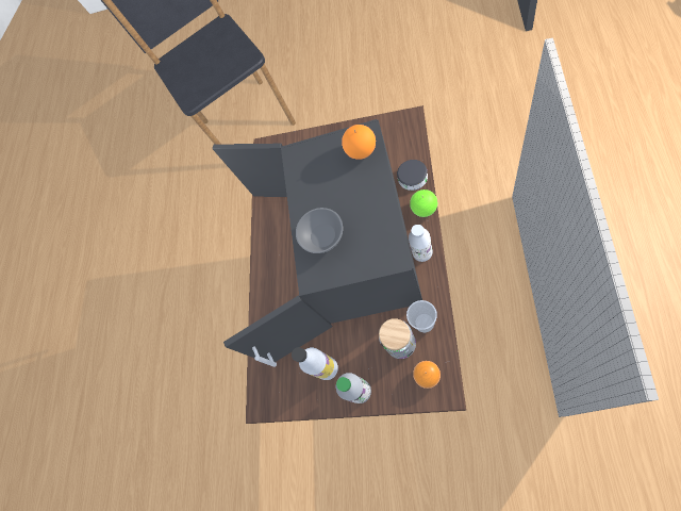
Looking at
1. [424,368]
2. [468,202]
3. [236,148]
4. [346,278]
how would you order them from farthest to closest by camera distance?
[468,202] > [236,148] > [424,368] > [346,278]

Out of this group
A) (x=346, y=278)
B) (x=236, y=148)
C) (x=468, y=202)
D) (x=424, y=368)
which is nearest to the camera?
(x=346, y=278)

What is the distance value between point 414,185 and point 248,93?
167.1cm

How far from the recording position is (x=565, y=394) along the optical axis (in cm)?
151.9

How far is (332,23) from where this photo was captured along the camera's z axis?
2.64m

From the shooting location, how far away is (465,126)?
2.19 m

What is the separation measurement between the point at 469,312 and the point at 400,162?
80.7 centimetres

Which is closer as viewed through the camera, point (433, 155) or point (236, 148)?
point (236, 148)

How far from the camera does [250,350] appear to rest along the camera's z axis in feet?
3.54

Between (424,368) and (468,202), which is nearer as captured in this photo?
(424,368)

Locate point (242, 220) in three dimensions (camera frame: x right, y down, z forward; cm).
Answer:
(-49.4, -17.4, 231.0)

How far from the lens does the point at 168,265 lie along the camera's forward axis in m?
2.32

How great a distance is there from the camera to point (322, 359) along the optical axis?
1063mm

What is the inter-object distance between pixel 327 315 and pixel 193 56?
5.242 feet

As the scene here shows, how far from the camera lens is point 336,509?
68.52 inches

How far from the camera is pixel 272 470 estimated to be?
184.7 centimetres

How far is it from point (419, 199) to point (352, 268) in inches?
13.90

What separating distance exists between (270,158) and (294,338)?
0.47m

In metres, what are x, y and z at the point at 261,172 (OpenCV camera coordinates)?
(-0.222, -0.231, 1.287)

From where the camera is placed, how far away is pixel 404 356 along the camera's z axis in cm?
112.4

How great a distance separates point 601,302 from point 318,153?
2.433 feet

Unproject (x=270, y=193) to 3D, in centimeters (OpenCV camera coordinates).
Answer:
(-21.2, -18.9, 140.1)
